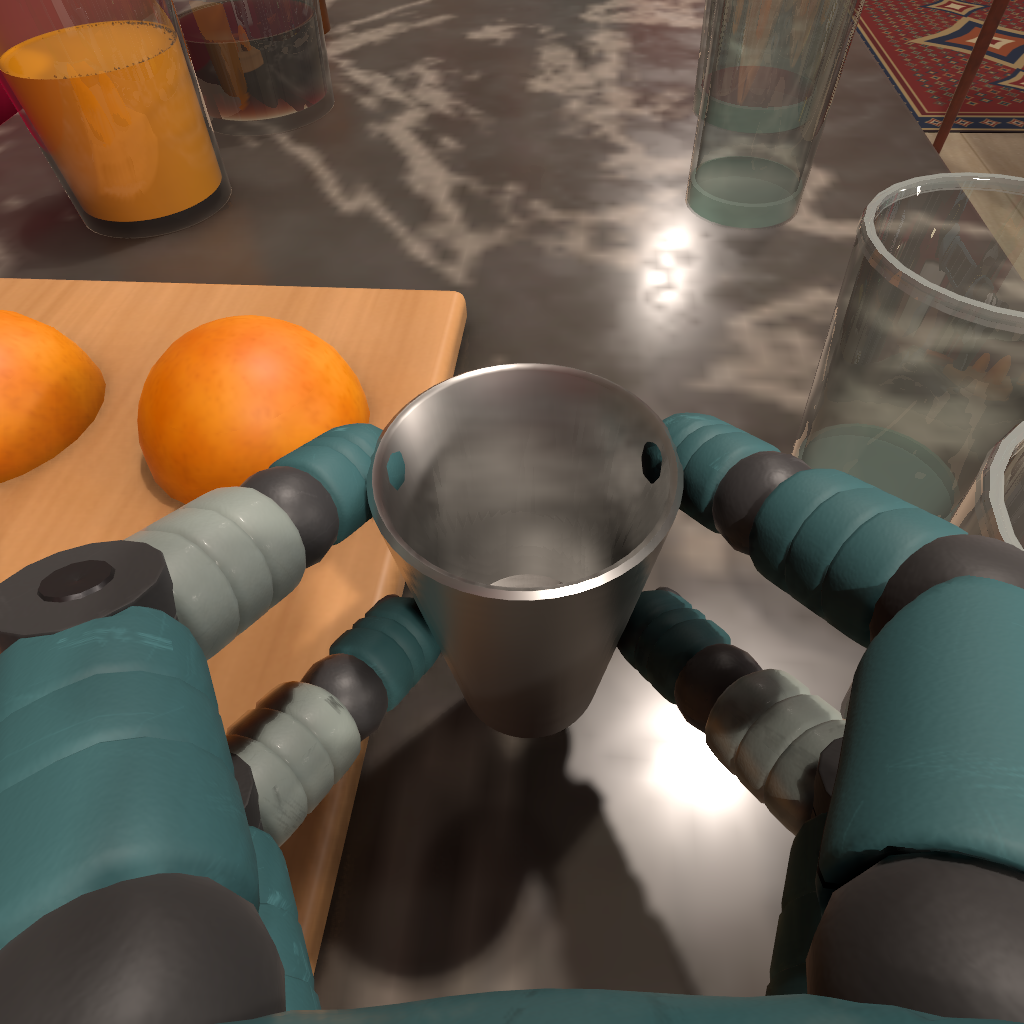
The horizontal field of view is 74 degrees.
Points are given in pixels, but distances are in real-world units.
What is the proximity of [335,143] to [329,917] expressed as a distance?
42.1 cm

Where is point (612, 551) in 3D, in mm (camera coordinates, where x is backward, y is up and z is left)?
(-136, -8, -20)

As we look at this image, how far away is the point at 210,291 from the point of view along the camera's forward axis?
290mm

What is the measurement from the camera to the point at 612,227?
0.344m

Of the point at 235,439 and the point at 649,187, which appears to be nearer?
the point at 235,439

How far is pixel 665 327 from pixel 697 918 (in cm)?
22.1

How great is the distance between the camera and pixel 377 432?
0.113 m

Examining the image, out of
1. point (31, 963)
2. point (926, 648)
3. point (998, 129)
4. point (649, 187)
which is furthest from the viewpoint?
point (998, 129)

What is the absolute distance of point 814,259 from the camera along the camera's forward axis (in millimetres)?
319

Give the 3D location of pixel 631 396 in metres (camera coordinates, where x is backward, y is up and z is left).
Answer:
(-0.115, 0.020, -0.021)

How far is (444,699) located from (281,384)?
4.15 inches

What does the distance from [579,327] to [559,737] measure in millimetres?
181

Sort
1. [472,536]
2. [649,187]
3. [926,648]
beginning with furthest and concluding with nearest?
1. [649,187]
2. [472,536]
3. [926,648]

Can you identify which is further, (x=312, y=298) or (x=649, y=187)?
(x=649, y=187)

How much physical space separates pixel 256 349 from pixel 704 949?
0.648 feet

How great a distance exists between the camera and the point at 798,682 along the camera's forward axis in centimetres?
11.1

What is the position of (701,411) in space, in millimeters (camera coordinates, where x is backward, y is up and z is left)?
(-257, 38, -72)

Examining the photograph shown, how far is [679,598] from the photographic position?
0.432ft

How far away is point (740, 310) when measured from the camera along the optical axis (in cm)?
29.6

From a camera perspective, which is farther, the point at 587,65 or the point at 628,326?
the point at 587,65

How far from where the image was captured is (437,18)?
0.565 metres

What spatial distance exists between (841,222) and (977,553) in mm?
328

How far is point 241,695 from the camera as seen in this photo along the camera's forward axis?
17.3 cm
